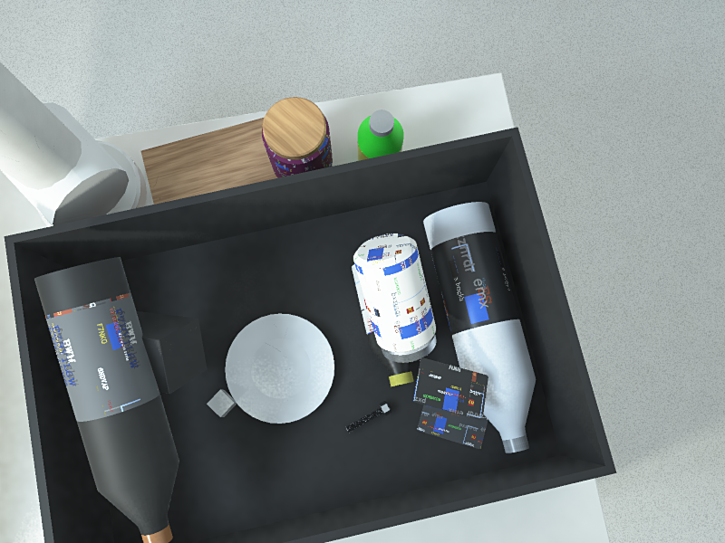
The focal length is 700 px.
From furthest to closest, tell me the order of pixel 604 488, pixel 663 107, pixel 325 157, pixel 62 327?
pixel 663 107 > pixel 604 488 > pixel 325 157 > pixel 62 327

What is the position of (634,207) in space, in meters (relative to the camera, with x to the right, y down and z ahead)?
(0.646, -0.152, 1.652)

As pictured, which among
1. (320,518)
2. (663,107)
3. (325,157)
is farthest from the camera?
(663,107)

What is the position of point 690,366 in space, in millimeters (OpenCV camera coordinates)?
(744, 215, 1581)

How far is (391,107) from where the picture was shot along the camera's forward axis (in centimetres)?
99.7

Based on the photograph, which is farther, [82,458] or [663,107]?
[663,107]

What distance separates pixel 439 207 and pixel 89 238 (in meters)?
0.457

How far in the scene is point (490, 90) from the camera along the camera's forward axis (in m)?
1.003

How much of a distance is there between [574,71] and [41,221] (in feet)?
4.258

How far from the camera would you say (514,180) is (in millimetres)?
840

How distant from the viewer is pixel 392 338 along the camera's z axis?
79.9 cm

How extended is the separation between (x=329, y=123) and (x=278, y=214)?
17.4 cm

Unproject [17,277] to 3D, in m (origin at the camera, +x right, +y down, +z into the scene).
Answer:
(-0.384, 0.007, 0.775)

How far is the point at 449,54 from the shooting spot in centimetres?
172.5

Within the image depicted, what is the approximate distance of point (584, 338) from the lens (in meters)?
1.592

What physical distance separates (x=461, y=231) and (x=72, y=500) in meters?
0.554

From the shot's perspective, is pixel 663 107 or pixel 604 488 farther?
pixel 663 107

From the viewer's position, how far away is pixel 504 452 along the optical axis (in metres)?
0.903

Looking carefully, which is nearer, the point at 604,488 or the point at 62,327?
the point at 62,327

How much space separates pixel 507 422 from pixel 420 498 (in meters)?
0.141

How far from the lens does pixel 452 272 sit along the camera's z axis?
870 millimetres

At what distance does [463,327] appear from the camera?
0.860 metres

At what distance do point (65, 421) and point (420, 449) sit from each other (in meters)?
0.435
